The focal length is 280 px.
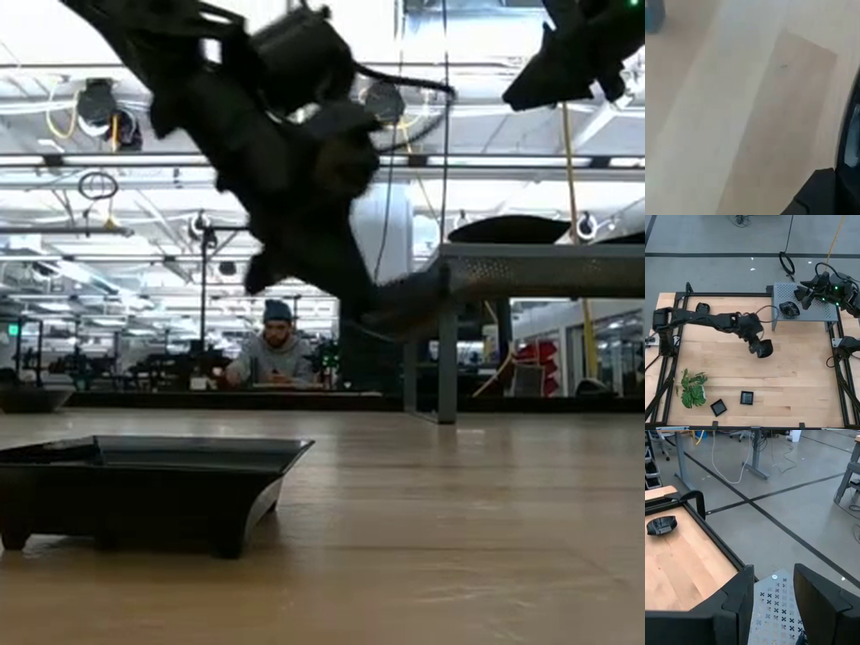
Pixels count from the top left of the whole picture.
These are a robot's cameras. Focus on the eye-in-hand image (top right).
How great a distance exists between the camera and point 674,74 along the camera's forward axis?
0.190m

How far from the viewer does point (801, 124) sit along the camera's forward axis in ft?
0.638

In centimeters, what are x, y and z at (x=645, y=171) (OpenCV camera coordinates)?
(-6.0, 3.7, 17.2)

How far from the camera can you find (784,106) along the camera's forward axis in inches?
7.72

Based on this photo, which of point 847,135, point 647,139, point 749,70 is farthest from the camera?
point 749,70

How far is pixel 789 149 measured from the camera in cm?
18.8

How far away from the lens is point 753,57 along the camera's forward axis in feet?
0.663

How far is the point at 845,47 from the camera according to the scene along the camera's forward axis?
21.8cm

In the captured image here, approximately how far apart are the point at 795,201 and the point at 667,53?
14.9cm

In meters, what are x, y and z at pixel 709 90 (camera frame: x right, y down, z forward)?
(-0.027, -0.011, 0.191)

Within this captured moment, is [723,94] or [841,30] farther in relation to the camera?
[841,30]

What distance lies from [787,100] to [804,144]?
0.108 ft

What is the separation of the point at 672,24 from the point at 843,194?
6.44 inches

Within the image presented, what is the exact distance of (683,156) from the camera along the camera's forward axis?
0.581 ft

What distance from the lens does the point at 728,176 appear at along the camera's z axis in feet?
0.583

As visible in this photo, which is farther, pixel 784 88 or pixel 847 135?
pixel 784 88

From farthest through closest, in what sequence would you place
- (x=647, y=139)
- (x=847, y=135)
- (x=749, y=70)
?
(x=749, y=70), (x=647, y=139), (x=847, y=135)

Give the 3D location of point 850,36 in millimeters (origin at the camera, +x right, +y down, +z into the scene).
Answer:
(79, -58, 222)

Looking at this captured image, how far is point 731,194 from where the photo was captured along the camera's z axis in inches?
6.88

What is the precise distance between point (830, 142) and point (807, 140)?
0.018 metres

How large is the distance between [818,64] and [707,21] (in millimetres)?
84

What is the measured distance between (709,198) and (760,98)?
0.237ft
